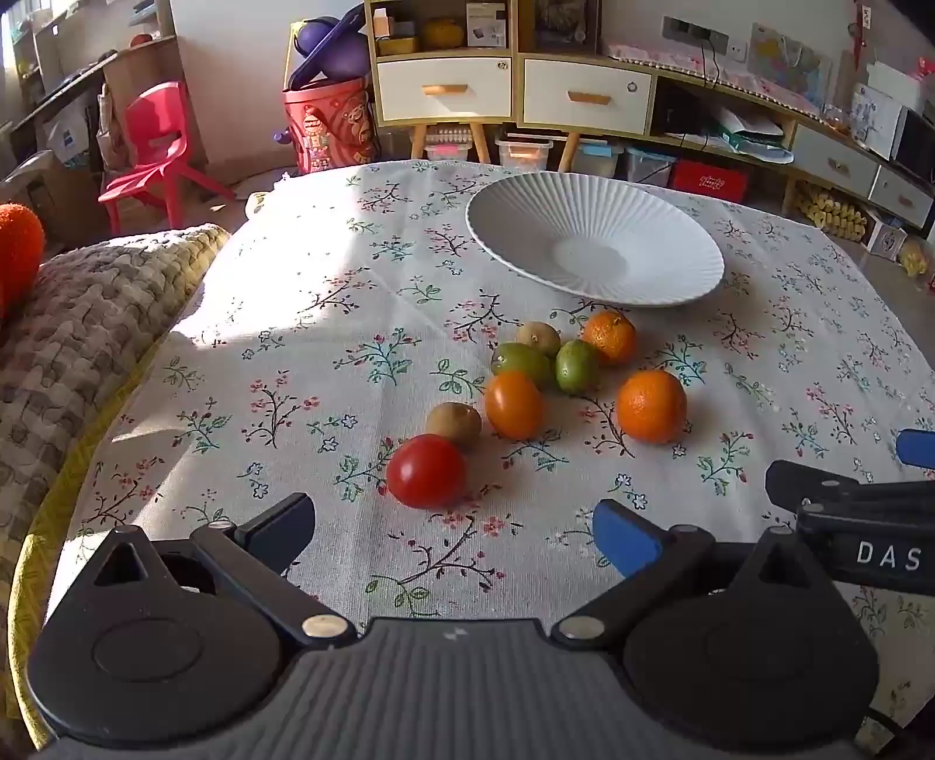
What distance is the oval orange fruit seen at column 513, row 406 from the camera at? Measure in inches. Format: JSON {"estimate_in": 8.8}
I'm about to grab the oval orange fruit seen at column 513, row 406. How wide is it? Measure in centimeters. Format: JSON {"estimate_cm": 3.2}
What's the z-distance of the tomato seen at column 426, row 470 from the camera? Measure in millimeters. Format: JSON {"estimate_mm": 196}
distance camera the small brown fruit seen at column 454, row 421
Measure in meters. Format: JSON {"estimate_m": 0.221}
